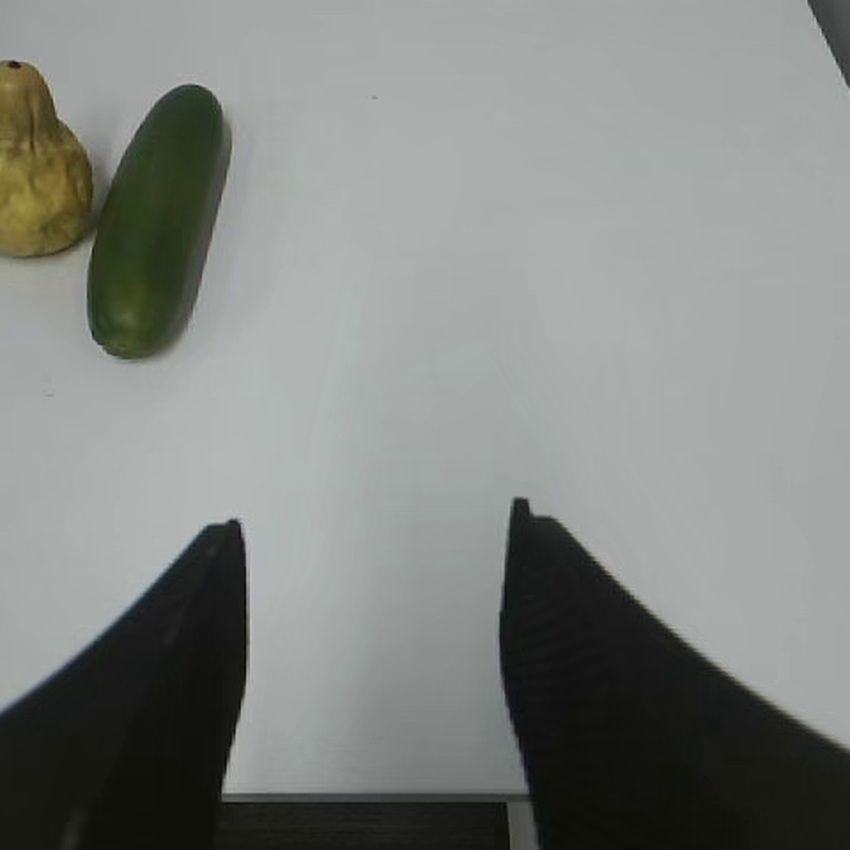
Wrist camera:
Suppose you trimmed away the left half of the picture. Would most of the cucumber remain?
no
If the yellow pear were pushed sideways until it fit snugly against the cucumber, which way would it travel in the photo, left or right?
right
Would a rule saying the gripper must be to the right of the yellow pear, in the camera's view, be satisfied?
yes
